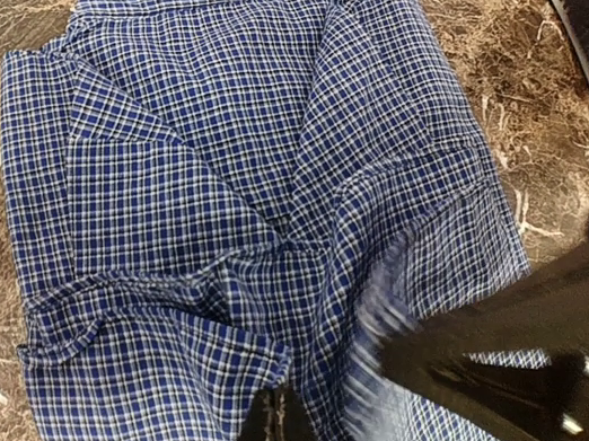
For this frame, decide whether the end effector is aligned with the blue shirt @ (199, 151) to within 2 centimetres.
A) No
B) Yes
A) No

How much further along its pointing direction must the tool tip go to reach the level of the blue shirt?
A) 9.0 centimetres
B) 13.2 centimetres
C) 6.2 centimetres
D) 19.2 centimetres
B) 13.2 centimetres

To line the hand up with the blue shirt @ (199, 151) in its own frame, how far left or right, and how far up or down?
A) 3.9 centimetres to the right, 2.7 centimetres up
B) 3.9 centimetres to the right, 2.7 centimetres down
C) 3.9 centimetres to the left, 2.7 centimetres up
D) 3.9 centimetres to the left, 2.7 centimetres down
C) 3.9 centimetres to the left, 2.7 centimetres up

